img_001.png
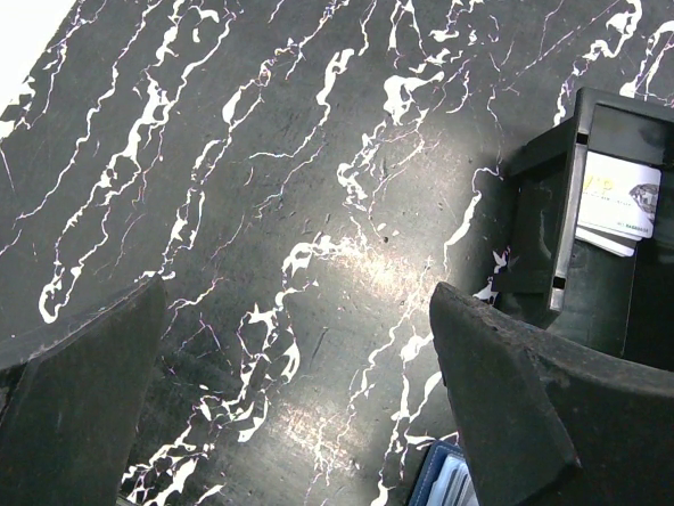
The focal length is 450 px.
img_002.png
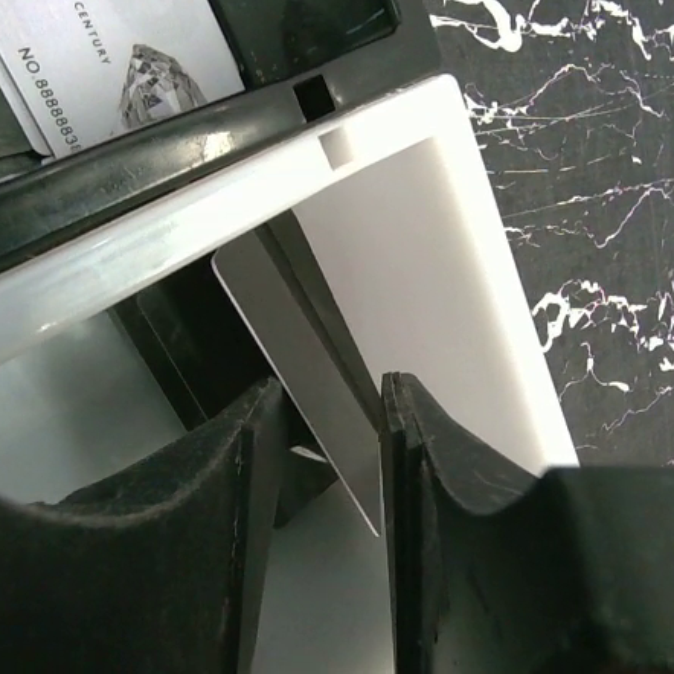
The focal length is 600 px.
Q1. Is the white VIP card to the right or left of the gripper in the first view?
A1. right

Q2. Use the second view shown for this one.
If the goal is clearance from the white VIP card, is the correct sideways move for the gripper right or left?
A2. right

